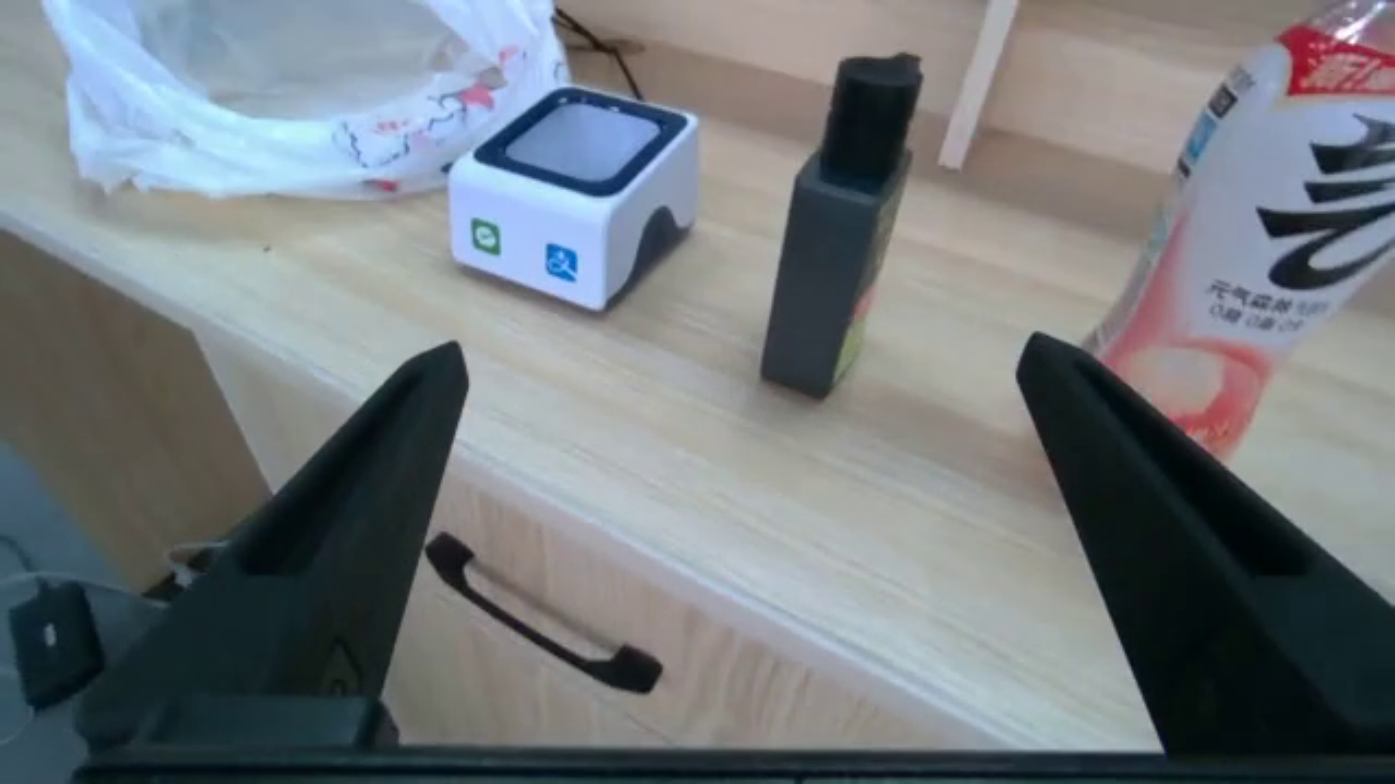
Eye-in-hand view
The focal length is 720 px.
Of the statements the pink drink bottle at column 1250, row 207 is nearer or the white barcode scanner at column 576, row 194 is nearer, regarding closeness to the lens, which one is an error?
The white barcode scanner is nearer.
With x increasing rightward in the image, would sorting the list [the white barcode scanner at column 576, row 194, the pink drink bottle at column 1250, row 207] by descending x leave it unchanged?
No.
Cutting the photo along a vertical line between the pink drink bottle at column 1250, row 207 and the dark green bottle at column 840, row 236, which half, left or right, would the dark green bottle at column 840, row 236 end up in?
Left.
